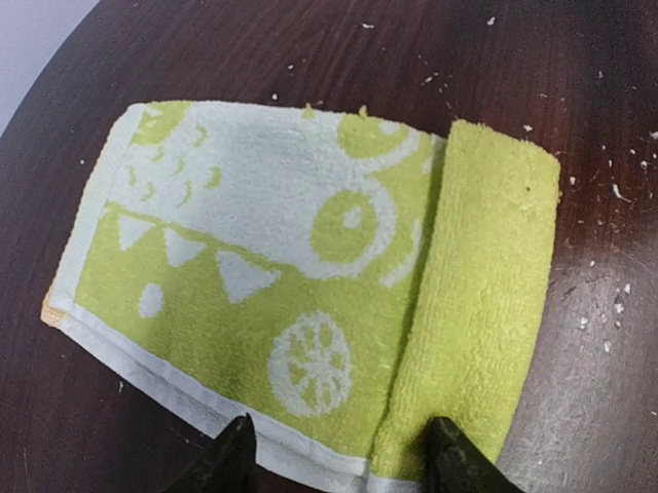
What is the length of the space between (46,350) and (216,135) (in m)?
0.17

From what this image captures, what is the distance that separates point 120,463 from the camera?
0.12 m

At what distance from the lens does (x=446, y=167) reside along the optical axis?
0.10m

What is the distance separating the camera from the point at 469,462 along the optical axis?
0.07 meters

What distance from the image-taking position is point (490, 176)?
97 millimetres

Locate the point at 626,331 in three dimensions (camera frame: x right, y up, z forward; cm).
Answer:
(10.4, -2.7, 9.3)

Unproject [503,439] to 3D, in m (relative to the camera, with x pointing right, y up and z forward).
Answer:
(0.049, -0.054, 0.085)

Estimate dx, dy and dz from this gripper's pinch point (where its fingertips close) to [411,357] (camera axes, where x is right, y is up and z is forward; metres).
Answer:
(0.020, 0.024, 0.000)

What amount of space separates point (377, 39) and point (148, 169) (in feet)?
0.43

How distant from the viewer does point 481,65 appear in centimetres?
13.7

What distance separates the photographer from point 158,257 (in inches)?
5.12

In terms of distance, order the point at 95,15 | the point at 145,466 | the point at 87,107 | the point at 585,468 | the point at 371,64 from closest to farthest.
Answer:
the point at 585,468 < the point at 145,466 < the point at 371,64 < the point at 87,107 < the point at 95,15

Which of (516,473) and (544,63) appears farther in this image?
(544,63)

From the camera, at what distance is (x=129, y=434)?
0.415 ft

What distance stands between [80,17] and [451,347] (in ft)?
1.91

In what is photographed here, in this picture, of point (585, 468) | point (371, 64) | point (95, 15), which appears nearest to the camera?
point (585, 468)

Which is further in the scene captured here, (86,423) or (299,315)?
(86,423)

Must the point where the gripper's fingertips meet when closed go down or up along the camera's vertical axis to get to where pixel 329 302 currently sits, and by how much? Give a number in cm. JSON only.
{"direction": "up", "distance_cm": 3.9}

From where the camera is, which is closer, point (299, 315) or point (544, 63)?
point (299, 315)

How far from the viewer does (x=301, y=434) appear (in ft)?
0.32

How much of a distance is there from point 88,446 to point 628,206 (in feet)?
0.90

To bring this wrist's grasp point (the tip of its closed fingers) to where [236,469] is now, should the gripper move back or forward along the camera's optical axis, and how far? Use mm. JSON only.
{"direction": "back", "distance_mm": 19}

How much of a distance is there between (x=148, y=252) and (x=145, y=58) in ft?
0.61

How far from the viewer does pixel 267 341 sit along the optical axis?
11.0 cm

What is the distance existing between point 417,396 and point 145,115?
0.576 ft

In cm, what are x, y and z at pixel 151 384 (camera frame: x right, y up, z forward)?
(-7.6, -5.2, 12.1)

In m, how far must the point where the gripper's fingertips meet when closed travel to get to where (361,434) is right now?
0.006
